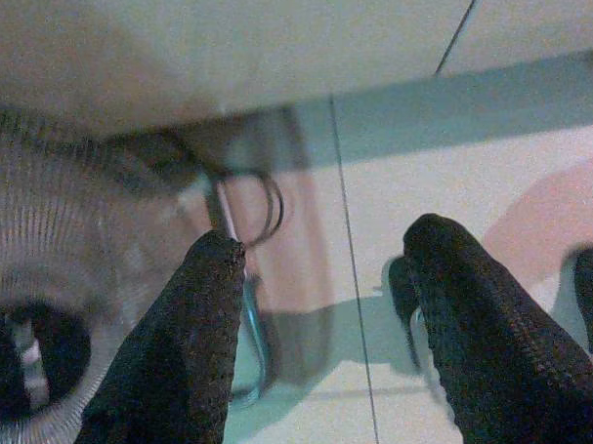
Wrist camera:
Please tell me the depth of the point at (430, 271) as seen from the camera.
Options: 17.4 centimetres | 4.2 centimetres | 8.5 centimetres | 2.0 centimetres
8.5 centimetres
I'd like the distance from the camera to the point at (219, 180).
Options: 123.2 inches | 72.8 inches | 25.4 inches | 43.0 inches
25.4 inches
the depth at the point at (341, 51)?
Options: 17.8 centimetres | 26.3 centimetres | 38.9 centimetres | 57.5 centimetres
38.9 centimetres
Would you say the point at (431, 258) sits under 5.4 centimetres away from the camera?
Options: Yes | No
No
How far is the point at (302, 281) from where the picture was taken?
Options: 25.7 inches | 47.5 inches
25.7 inches
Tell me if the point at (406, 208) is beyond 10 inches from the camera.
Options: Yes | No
Yes
